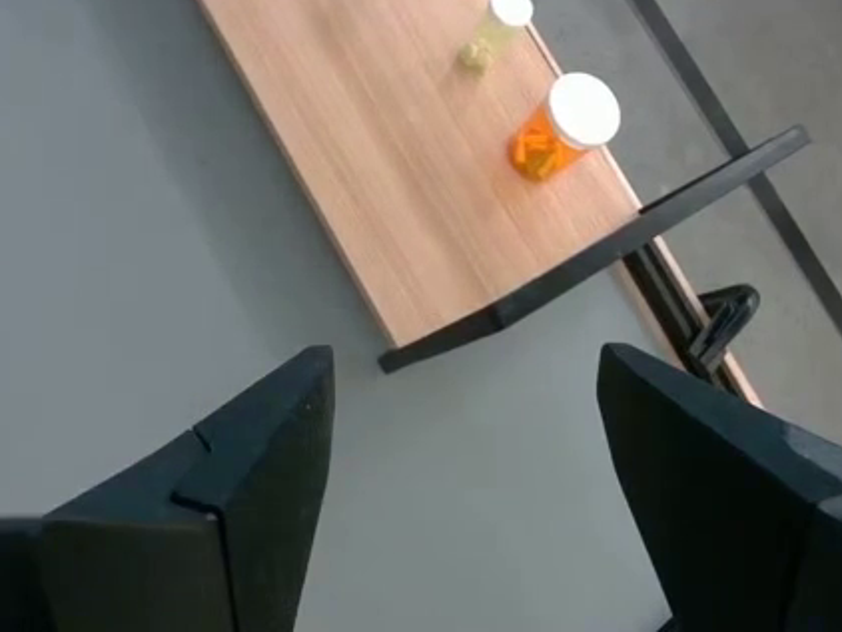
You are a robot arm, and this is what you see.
The side of the gripper that the pale yellow bottle at <507, 16> is on is the right.
In the gripper's forward direction, the gap from the tips to the pale yellow bottle at <507, 16> measures 12.0 inches.
The end effector points straight at the orange bottle at <573, 124> after shifting 3.0 inches to the right and 0.2 inches up.
